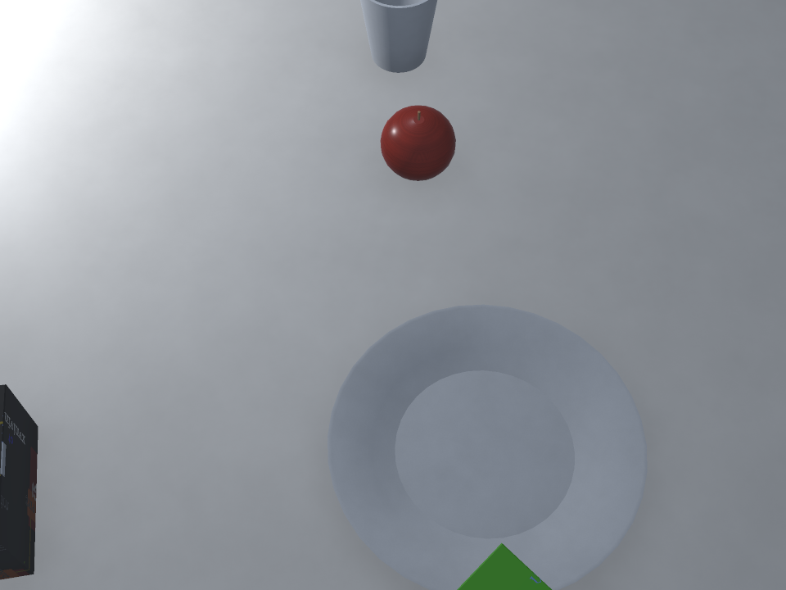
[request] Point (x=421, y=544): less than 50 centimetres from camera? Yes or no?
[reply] No.
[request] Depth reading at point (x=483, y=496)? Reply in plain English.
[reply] The distance between the lens and point (x=483, y=496) is 76.0 centimetres.
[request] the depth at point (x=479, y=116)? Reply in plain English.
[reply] The camera sees point (x=479, y=116) at a depth of 97.5 centimetres.
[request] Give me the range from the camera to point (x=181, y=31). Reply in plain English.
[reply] Along the camera's viewing axis, point (x=181, y=31) is 104.0 centimetres out.
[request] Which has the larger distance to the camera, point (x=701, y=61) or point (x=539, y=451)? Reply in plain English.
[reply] Comparing point (x=701, y=61) with point (x=539, y=451), the object at greater depth is point (x=701, y=61).
